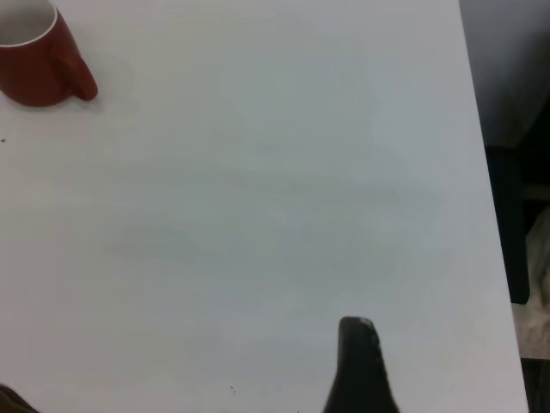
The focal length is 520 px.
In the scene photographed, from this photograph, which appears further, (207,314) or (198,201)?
(198,201)

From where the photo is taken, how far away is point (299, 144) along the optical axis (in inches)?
21.82

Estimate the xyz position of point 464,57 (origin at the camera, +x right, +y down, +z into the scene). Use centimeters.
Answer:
(23.0, -18.2, 62.4)

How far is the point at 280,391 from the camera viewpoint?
1.428ft

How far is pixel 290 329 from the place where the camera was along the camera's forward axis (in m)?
0.460

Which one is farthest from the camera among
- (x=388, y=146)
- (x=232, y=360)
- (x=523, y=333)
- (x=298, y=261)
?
(x=523, y=333)

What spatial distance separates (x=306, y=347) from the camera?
454mm

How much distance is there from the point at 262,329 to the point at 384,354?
0.107m

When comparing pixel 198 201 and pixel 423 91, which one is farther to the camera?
pixel 423 91

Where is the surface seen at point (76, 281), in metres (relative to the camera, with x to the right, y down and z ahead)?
(-0.174, 0.064, 0.473)

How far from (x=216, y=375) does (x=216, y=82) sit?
0.321 meters

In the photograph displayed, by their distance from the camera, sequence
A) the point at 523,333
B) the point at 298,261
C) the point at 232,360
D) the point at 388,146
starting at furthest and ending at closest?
the point at 523,333, the point at 388,146, the point at 298,261, the point at 232,360

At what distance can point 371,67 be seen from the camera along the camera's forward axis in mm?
610

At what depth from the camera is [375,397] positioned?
0.091 meters

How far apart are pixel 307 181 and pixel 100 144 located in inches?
8.53

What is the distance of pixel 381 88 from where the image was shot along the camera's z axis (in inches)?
23.46

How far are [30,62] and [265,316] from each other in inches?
12.93

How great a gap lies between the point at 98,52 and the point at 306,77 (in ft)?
0.785

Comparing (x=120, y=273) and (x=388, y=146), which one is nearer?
(x=120, y=273)

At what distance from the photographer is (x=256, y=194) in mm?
523

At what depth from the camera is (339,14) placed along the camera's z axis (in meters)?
0.649

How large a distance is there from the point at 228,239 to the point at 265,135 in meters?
0.129

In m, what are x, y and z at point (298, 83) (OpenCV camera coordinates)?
(0.032, -0.145, 0.595)
